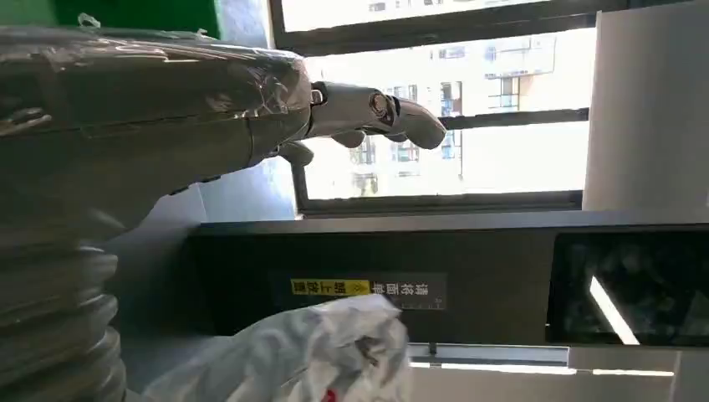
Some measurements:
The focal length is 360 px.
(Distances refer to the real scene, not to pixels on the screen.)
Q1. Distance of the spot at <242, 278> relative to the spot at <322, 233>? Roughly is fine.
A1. Around 12 centimeters

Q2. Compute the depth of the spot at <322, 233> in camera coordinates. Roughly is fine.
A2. Around 40 centimeters

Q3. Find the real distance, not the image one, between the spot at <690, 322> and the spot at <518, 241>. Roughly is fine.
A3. Around 19 centimeters

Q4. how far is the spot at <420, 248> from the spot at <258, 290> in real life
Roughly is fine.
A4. Around 21 centimeters

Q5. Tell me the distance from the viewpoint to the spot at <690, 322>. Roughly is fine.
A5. Around 36 centimeters

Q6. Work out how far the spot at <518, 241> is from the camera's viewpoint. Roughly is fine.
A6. Around 36 centimeters

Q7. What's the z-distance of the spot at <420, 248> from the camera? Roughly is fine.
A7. Around 38 centimeters

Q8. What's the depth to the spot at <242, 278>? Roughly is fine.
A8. Around 44 centimeters

